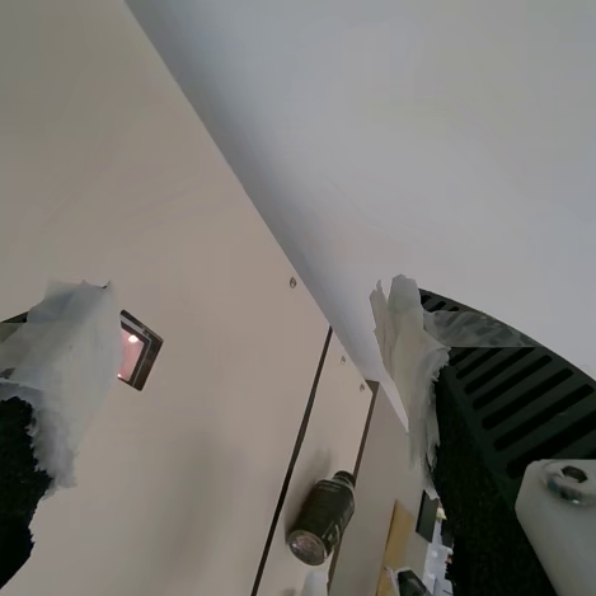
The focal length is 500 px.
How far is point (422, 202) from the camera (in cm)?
55.4
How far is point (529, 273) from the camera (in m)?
0.59
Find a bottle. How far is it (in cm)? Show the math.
Location: (320, 519)
Edge pixels: (301, 504), (346, 528)
Apparent size = sqrt((346 - 301)^2 + (528 - 504)^2) = 51 px
Actual size ≈ 7.9 cm
Depth = focal length * actual size / apparent size = 500 * 7.9 / 51 = 77.5 cm
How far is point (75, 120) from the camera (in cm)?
36.1
